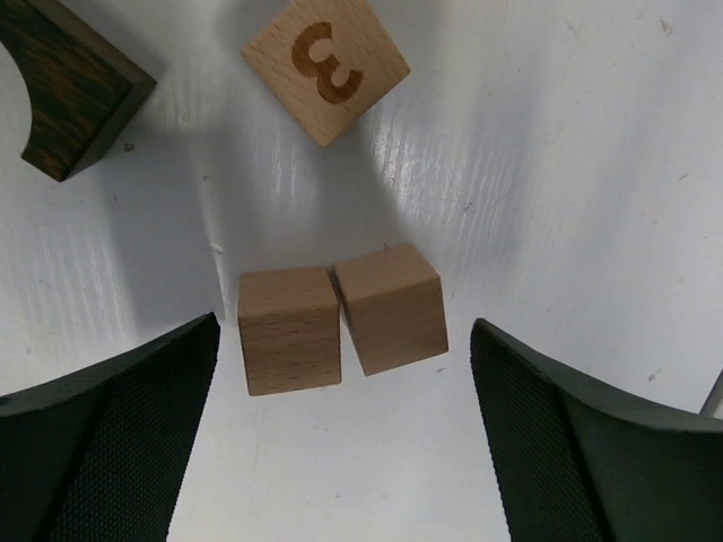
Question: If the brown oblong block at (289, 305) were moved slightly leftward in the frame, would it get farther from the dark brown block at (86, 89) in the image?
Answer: no

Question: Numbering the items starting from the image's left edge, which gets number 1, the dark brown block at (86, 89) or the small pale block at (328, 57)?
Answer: the dark brown block

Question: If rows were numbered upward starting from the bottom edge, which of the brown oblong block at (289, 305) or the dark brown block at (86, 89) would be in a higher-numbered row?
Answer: the dark brown block

